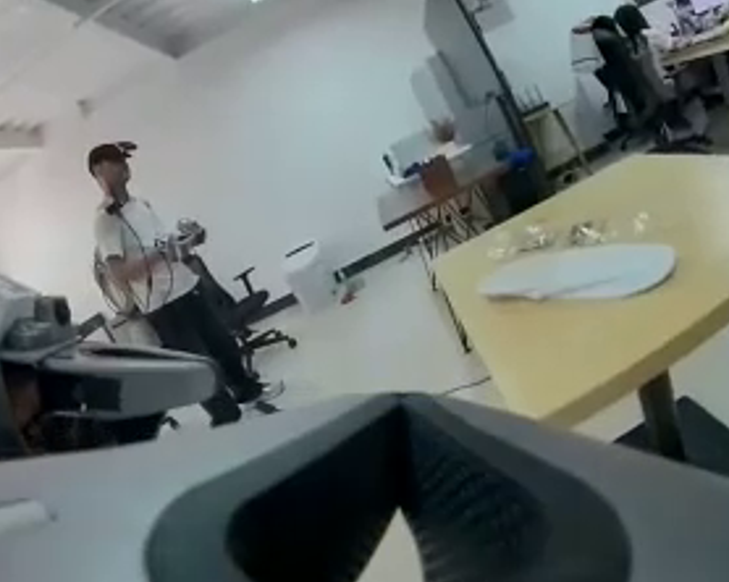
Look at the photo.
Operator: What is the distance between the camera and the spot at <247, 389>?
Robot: It's about 2.426 m away.
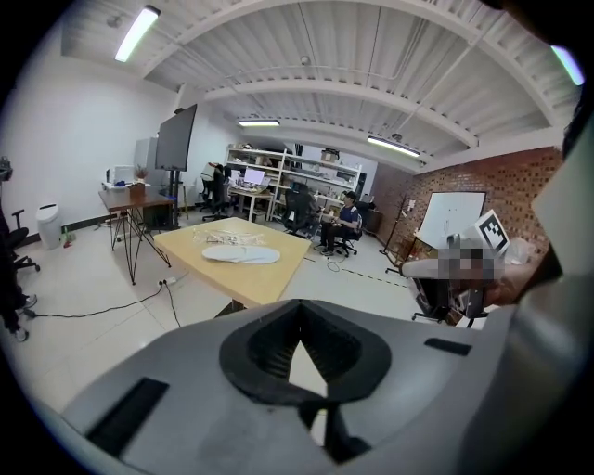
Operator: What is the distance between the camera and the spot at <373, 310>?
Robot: It's about 1.452 m away.
